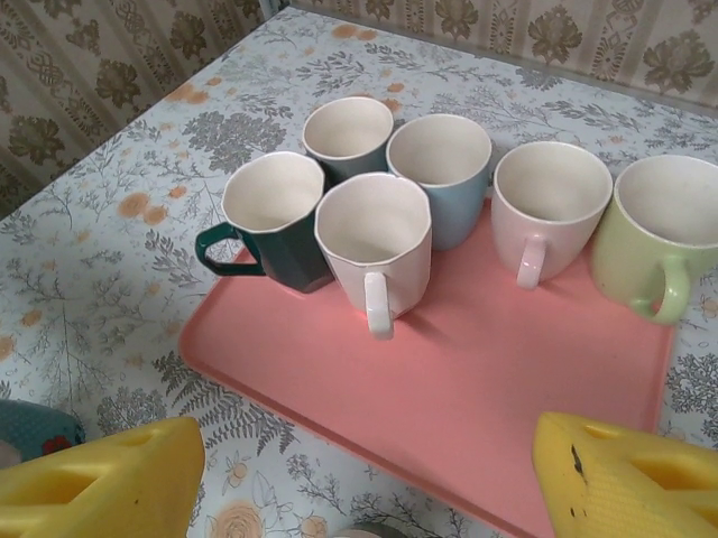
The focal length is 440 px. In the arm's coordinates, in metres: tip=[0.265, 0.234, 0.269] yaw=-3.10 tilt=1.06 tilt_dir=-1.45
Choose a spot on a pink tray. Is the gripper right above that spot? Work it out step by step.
Pink tray: at (438, 404)
Where the gripper would land: (421, 531)
Gap right in the picture ≈ 0.021 m
Gap up in the picture ≈ 0.086 m
Picture right, in the arm's axes = (cos(yaw), sin(yaw)) = (cos(-3.10), sin(-3.10)) = (-0.999, -0.042)
Picture up, in the arm's axes = (-sin(yaw), cos(yaw)) = (0.042, -0.999)
Move = gap right × picture right + gap up × picture up = 0.021 × (-0.999, -0.042) + 0.086 × (0.042, -0.999) = (-0.017, -0.087) m
Target = tip + move = (0.265, 0.234) + (-0.017, -0.087) = (0.248, 0.147) m
Distance to move = √((-0.017)² + (-0.087)²) = 0.089 m
Lined up (within 0.02 m)? 0.089 ≥ 0.02, so no
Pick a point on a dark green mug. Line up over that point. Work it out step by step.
Dark green mug: at (273, 195)
Where the gripper would land: (421, 531)
Gap right in the picture ≈ -0.099 m
Gap up in the picture ≈ 0.243 m
Picture right, in the arm's axes = (cos(yaw), sin(yaw)) = (cos(-3.10), sin(-3.10)) = (-0.999, -0.042)
Picture up, in the arm's axes = (-sin(yaw), cos(yaw)) = (0.042, -0.999)
Move = gap right × picture right + gap up × picture up = -0.099 × (-0.999, -0.042) + 0.243 × (0.042, -0.999) = (0.109, -0.239) m
Target = tip + move = (0.265, 0.234) + (0.109, -0.239) = (0.374, -0.005) m
Distance to move = √(0.109² + (-0.239)²) = 0.263 m
Lined up before moving (within 0.02 m)? 0.263 ≥ 0.02, so no
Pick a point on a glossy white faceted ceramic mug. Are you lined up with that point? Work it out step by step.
Glossy white faceted ceramic mug: at (373, 226)
Where the gripper would land: (421, 531)
Gap right in the picture ≈ -0.016 m
Gap up in the picture ≈ 0.206 m
Picture right, in the arm's axes = (cos(yaw), sin(yaw)) = (cos(-3.10), sin(-3.10)) = (-0.999, -0.042)
Picture up, in the arm's axes = (-sin(yaw), cos(yaw)) = (0.042, -0.999)
Move = gap right × picture right + gap up × picture up = -0.016 × (-0.999, -0.042) + 0.206 × (0.042, -0.999) = (0.025, -0.205) m
Target = tip + move = (0.265, 0.234) + (0.025, -0.205) = (0.290, 0.029) m
Distance to move = √(0.025² + (-0.205)²) = 0.207 m
Lined up (within 0.02 m)? 0.207 ≥ 0.02, so no
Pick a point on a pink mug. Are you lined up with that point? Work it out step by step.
Pink mug: at (552, 185)
Where the gripper would land: (421, 531)
Gap right in the picture ≈ 0.130 m
Gap up in the picture ≈ 0.229 m
Picture right, in the arm's axes = (cos(yaw), sin(yaw)) = (cos(-3.10), sin(-3.10)) = (-0.999, -0.042)
Picture up, in the arm's axes = (-sin(yaw), cos(yaw)) = (0.042, -0.999)
Move = gap right × picture right + gap up × picture up = 0.130 × (-0.999, -0.042) + 0.229 × (0.042, -0.999) = (-0.120, -0.234) m
Target = tip + move = (0.265, 0.234) + (-0.120, -0.234) = (0.145, 0.000) m
Distance to move = √((-0.120)² + (-0.234)²) = 0.263 m
Lined up (within 0.02 m)? 0.263 ≥ 0.02, so no
